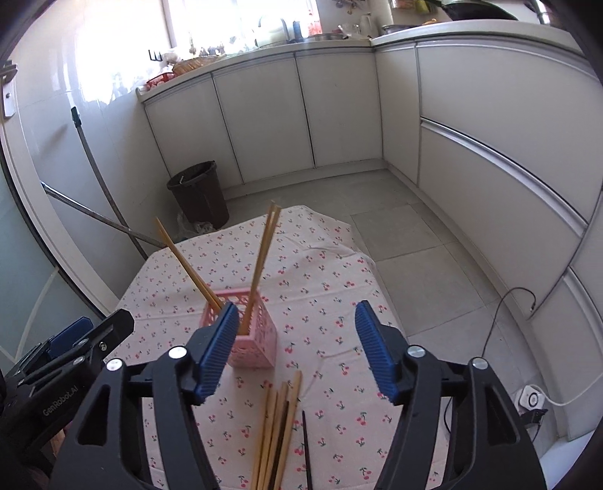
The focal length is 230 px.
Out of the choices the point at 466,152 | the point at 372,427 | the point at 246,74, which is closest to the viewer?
the point at 372,427

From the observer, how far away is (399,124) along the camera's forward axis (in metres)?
0.89

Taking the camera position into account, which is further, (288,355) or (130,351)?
(130,351)

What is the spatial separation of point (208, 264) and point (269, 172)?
851mm

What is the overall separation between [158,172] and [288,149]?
27.39 inches

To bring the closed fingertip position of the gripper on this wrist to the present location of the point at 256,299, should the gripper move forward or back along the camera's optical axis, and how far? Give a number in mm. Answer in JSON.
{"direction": "forward", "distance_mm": 147}

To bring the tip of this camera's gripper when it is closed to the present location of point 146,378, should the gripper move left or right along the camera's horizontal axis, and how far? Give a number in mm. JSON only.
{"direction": "left", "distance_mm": 55}

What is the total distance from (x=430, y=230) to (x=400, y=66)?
0.71 meters

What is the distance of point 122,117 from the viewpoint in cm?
68.9

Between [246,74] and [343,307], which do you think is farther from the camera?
[246,74]

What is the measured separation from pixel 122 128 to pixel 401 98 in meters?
1.23

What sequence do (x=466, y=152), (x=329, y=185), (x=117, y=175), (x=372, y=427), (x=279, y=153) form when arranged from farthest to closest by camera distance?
(x=329, y=185), (x=279, y=153), (x=117, y=175), (x=466, y=152), (x=372, y=427)

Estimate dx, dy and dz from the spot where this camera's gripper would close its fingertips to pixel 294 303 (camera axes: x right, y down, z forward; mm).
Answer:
(-6, 56, 255)

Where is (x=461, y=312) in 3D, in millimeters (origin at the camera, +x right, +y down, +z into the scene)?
(483, 187, 544)

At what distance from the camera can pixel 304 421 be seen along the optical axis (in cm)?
23.5

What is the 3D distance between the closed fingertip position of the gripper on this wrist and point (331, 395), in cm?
20.7

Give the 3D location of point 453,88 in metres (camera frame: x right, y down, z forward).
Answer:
(0.476, -0.491, 0.456)

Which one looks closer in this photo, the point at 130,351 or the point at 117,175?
the point at 130,351

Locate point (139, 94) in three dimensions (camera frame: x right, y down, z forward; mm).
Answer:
(-802, -786, 773)

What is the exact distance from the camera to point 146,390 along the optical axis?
5.8 cm

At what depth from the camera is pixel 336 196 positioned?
1.13 metres

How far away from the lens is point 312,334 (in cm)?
33.5

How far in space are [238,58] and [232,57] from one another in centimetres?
2.9

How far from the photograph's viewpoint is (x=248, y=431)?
233mm

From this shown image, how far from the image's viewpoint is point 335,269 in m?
0.43

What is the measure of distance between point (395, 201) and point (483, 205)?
0.52 m

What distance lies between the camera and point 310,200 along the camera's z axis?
1143 mm
